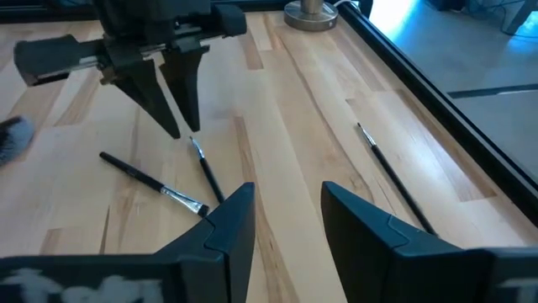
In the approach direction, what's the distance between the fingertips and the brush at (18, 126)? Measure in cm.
17.4 centimetres
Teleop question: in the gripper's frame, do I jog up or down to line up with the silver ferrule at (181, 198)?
Down
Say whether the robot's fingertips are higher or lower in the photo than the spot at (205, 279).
Higher
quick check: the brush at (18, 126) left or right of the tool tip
Left
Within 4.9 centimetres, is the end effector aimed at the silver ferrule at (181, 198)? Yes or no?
No
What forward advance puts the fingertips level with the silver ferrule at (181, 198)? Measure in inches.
4.5 inches
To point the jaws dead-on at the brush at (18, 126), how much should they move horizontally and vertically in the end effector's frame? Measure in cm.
26.9 centimetres to the left, 2.1 centimetres down
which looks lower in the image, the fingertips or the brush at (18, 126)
The fingertips
